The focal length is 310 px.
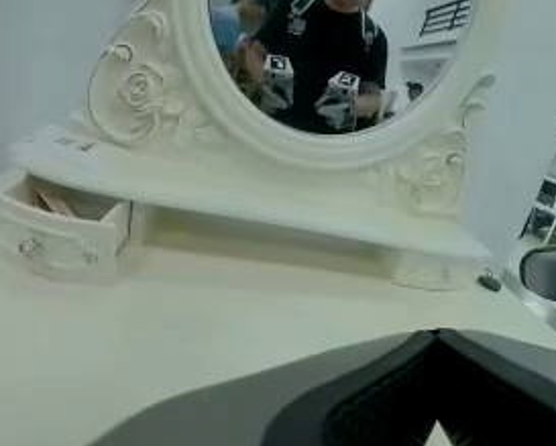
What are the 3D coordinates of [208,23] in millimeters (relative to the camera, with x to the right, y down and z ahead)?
(-123, -284, 435)

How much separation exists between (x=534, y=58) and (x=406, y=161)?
391mm

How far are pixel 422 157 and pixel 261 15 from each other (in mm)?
373

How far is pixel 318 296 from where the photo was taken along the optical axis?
1.475 ft

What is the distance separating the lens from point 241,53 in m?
0.47

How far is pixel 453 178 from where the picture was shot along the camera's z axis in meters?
0.53

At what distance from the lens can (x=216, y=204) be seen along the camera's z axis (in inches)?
16.83

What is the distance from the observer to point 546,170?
58.3 cm

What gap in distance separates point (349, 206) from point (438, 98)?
0.26 m

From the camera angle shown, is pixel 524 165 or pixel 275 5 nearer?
pixel 275 5

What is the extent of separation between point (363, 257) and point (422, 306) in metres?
0.14

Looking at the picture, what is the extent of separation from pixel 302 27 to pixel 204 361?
47.6cm

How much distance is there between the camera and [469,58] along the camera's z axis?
1.440ft

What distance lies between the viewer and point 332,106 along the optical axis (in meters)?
0.50

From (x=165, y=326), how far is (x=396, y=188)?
0.42 m

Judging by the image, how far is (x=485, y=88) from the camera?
45.1 cm

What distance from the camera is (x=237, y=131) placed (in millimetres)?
487

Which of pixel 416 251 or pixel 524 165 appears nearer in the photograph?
pixel 416 251

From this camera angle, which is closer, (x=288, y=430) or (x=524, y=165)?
(x=288, y=430)

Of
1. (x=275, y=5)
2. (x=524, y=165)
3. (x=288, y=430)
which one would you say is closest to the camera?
(x=288, y=430)

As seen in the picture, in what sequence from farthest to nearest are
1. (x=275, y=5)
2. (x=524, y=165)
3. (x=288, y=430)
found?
(x=524, y=165) → (x=275, y=5) → (x=288, y=430)

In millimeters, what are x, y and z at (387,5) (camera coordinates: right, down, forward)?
(155, -376, 433)

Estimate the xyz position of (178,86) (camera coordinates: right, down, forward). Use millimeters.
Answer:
(-159, -195, 468)
